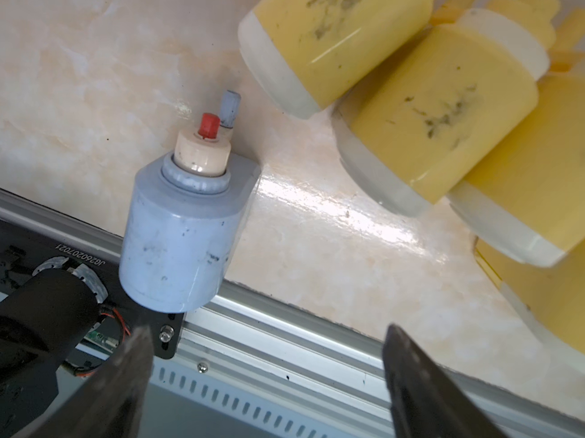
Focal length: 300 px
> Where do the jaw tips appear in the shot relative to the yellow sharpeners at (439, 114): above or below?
Below.
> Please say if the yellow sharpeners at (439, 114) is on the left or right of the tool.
Right.
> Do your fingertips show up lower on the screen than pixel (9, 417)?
No.
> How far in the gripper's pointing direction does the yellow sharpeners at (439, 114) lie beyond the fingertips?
About 4.0cm.
